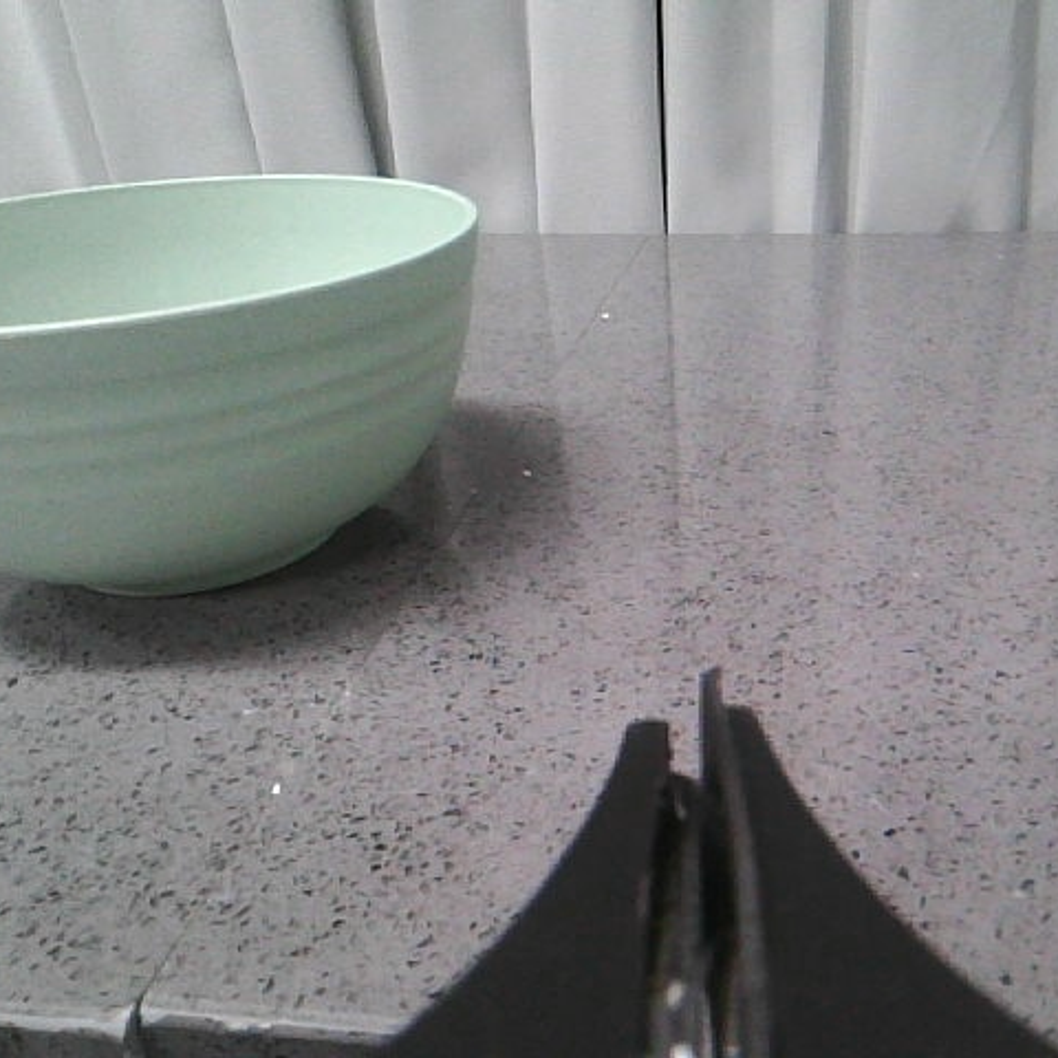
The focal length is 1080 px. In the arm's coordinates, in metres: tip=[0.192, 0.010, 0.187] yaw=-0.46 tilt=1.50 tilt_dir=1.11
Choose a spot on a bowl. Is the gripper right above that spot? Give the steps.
Bowl: pixel (219, 362)
Spot straight below the gripper: below the image
Error right in the image ≈ -0.107 m
Error up in the image ≈ 0.146 m
Image right, in the arm's axes = (cos(yaw), sin(yaw)) = (cos(-0.46), sin(-0.46)) = (0.896, -0.444)
Image up, in the arm's axes = (-sin(yaw), cos(yaw)) = (0.444, 0.896)
Move = error right · image right + error up · image up = -0.107 · (0.896, -0.444) + 0.146 · (0.444, 0.896) = (-0.031, 0.178) m
New position = tip + move = (0.192, 0.010) + (-0.031, 0.178) = (0.161, 0.188) m
Distance to move = √((-0.031)² + 0.178²) = 0.181 m
Lined up (within 0.02 m)? 0.181 ≥ 0.02, so no
